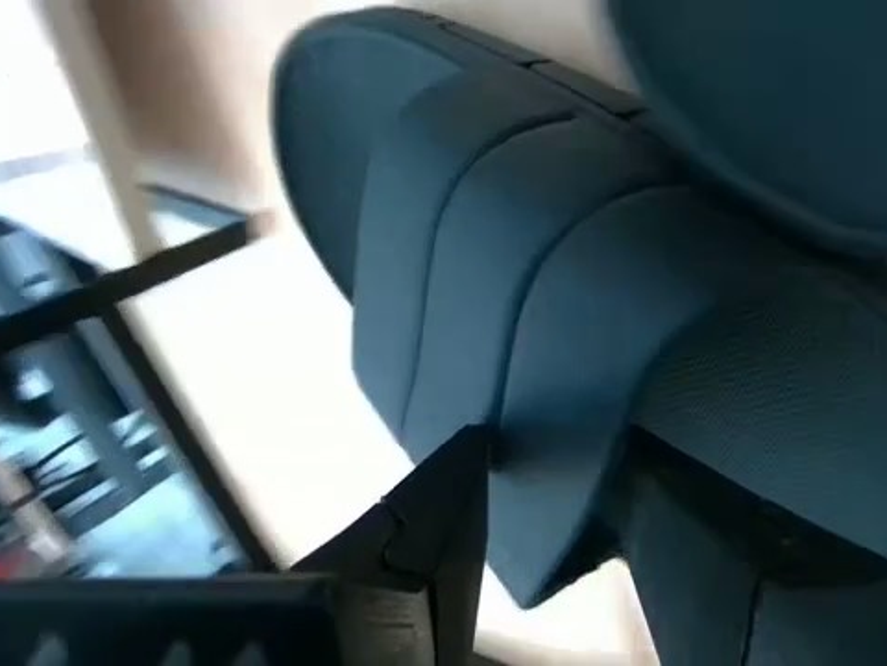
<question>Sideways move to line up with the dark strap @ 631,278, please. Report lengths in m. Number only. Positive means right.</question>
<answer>+0.012</answer>
